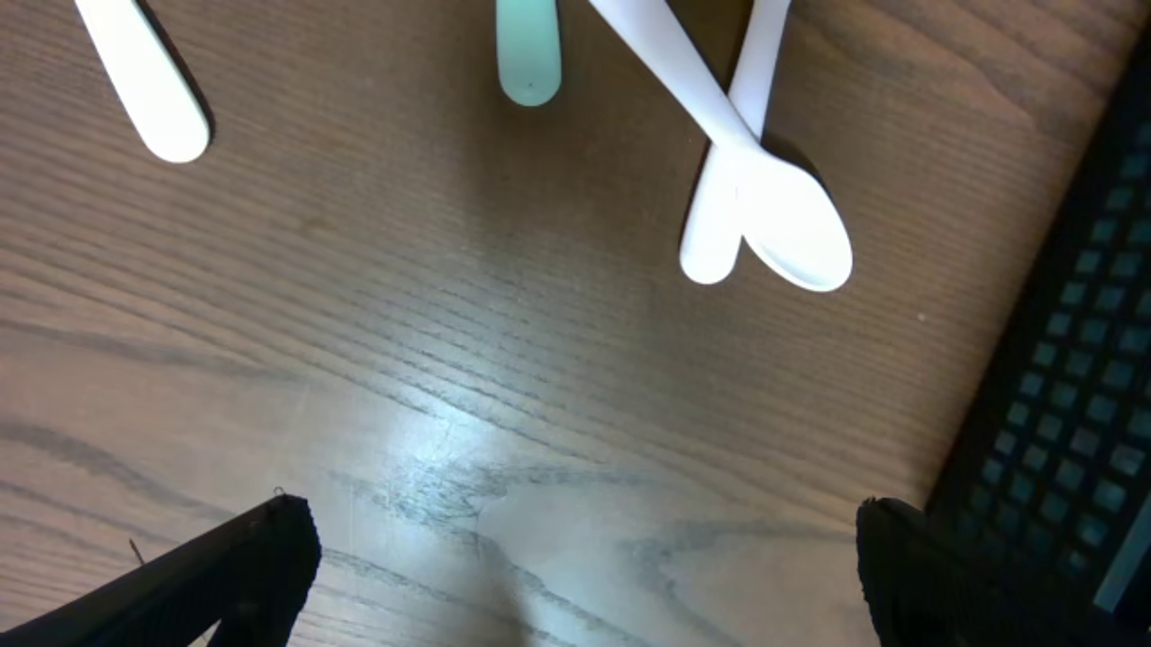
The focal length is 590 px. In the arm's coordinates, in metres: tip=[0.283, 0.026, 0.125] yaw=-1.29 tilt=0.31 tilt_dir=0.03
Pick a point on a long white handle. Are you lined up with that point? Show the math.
Long white handle: at (150, 83)
Where the gripper would land: (548, 355)
Error right in the image ~ -0.139 m
Error up in the image ~ 0.098 m
Image right, in the arm's axes = (cos(yaw), sin(yaw)) = (cos(-1.29), sin(-1.29)) = (0.277, -0.961)
Image up, in the arm's axes = (-sin(yaw), cos(yaw)) = (0.961, 0.277)
Move = error right * image right + error up * image up = -0.139 * (0.277, -0.961) + 0.098 * (0.961, 0.277) = (0.056, 0.161) m
New position = tip + move = (0.283, 0.026) + (0.056, 0.161) = (0.339, 0.187) m
Length of the move = sqrt(0.056**2 + 0.161**2) = 0.170 m
Lined up (within 0.02 m)? 0.170 >= 0.02, so no
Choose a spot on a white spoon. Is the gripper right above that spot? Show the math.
White spoon: at (794, 230)
Where the gripper would land: (548, 355)
Error right in the image ~ 0.090 m
Error up in the image ~ 0.050 m
Image right, in the arm's axes = (cos(yaw), sin(yaw)) = (cos(-1.29), sin(-1.29)) = (0.277, -0.961)
Image up, in the arm's axes = (-sin(yaw), cos(yaw)) = (0.961, 0.277)
Move = error right * image right + error up * image up = 0.090 * (0.277, -0.961) + 0.050 * (0.961, 0.277) = (0.073, -0.073) m
New position = tip + move = (0.283, 0.026) + (0.073, -0.073) = (0.356, -0.047) m
Length of the move = sqrt(0.073**2 + (-0.073)**2) = 0.103 m
Lined up (within 0.02 m)? 0.103 >= 0.02, so no
